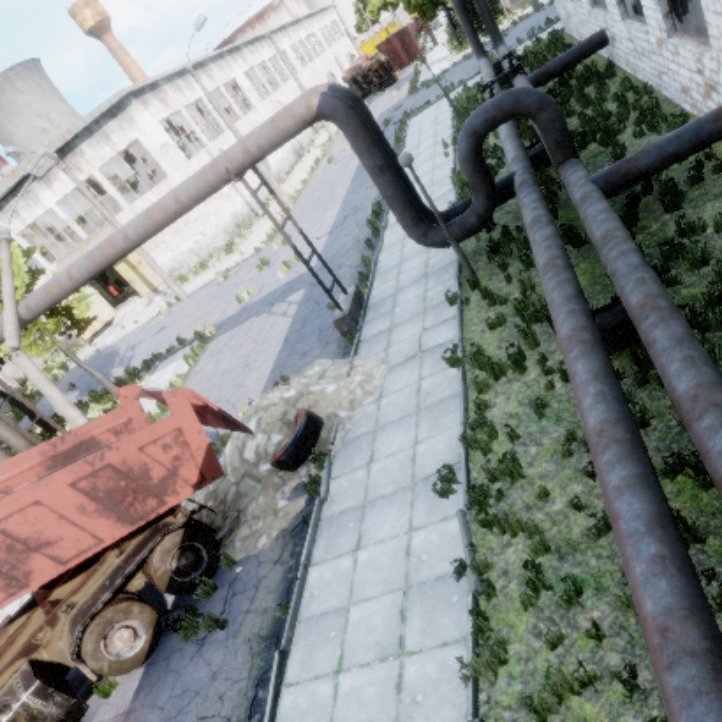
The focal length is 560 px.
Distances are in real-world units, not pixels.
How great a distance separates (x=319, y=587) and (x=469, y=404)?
4.10m

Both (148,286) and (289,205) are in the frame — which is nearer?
(289,205)

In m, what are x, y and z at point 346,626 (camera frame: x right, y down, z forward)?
(-0.20, 3.84, 7.89)

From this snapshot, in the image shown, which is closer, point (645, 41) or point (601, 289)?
point (601, 289)

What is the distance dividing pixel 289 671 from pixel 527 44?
34819 millimetres

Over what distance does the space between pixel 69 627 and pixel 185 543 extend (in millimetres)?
2193

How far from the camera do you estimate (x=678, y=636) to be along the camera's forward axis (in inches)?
158

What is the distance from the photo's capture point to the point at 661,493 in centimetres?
522

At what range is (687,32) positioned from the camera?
41.4 ft

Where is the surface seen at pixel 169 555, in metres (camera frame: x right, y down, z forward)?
(-3.41, 3.56, 10.29)

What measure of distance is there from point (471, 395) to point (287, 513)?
13.8 feet

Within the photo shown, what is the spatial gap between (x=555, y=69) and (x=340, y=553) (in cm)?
1931

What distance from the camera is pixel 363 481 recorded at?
10.3 metres

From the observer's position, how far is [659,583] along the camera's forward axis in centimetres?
441

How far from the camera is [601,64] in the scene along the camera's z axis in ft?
70.6

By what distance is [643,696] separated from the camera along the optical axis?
4.95 m

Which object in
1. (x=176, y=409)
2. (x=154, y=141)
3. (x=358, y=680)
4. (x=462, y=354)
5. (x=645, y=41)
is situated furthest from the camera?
(x=154, y=141)

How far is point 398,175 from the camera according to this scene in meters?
14.4

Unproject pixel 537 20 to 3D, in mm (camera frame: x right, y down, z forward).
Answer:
(11429, -21474, 36805)

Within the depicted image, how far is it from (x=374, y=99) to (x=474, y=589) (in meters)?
56.5

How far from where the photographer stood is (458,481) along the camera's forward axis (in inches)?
341

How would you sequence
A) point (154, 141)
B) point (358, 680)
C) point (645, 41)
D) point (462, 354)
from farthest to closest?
point (154, 141) > point (645, 41) > point (462, 354) > point (358, 680)

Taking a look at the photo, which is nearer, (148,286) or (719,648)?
(719,648)
